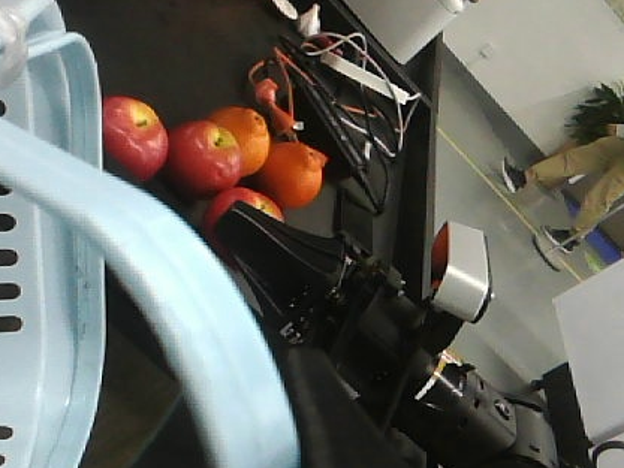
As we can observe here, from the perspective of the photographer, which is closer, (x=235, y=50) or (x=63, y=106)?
(x=63, y=106)

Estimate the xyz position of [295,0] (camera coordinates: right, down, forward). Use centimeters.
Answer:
(-3.9, -53.6, 169.4)

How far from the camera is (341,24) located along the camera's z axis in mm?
1751

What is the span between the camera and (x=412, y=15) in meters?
2.023

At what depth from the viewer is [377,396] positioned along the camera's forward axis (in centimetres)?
43.0

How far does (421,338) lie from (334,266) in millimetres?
65

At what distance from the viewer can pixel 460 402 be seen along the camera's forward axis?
1.414ft

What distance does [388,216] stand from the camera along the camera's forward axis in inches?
53.18

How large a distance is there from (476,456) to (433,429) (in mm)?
29

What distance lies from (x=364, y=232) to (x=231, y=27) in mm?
456

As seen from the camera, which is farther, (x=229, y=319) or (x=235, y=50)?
(x=235, y=50)

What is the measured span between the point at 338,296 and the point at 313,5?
4.627 feet

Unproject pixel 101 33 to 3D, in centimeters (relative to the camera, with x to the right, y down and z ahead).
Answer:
(-28.3, -26.9, 97.2)

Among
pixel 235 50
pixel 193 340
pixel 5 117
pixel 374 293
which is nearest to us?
pixel 193 340

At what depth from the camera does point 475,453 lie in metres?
0.437

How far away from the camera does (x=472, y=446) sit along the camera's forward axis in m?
0.435

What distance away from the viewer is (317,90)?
1307mm

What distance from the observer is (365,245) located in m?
1.182

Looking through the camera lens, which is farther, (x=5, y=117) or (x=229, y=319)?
(x=5, y=117)

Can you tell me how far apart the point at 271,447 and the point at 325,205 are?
42.56 inches

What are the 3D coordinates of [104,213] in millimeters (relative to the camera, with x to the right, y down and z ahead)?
(-29, -3, 102)

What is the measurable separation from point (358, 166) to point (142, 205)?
1165 millimetres

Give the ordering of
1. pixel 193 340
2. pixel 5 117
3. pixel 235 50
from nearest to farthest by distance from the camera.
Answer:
pixel 193 340, pixel 5 117, pixel 235 50
